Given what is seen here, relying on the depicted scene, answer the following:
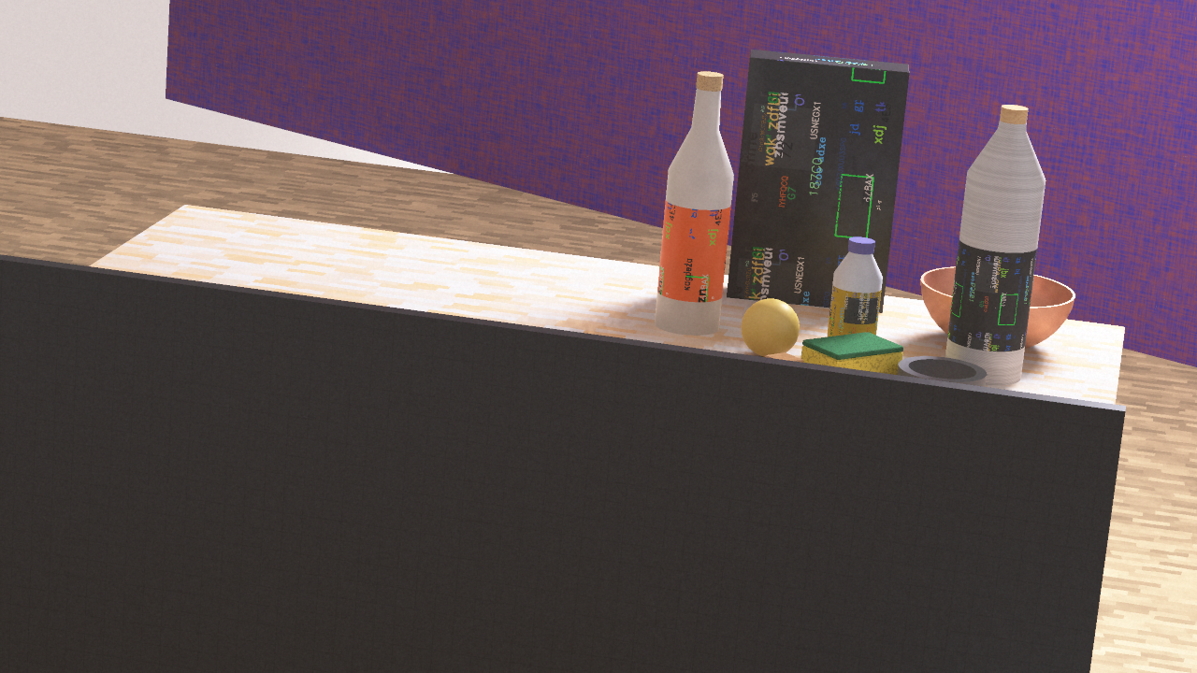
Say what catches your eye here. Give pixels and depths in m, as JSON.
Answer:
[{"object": "box", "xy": [814, 172], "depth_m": 3.629}, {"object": "sponge", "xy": [854, 352], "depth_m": 3.345}]

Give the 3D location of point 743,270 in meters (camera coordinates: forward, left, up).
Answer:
(3.668, -0.177, 0.080)

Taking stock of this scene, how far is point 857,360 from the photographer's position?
131.85 inches

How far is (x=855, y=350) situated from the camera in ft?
10.998

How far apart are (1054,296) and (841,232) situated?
0.874 ft

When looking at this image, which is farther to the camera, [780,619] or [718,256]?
[718,256]

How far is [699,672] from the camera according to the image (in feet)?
10.185

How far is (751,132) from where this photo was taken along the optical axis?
11.883 ft

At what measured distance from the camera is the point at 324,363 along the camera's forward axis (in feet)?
10.171

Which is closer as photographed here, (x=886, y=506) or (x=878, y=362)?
(x=886, y=506)

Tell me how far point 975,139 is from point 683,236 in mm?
3903

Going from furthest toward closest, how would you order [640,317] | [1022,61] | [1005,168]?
[1022,61], [640,317], [1005,168]

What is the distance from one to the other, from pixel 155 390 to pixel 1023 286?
3.196ft

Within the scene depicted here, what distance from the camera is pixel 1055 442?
296.8cm

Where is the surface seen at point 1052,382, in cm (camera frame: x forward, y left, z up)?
(343.5, -51.7, -5.3)

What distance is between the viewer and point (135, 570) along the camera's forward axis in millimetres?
3203

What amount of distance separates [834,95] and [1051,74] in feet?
11.868

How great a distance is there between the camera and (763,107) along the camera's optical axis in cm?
361.3
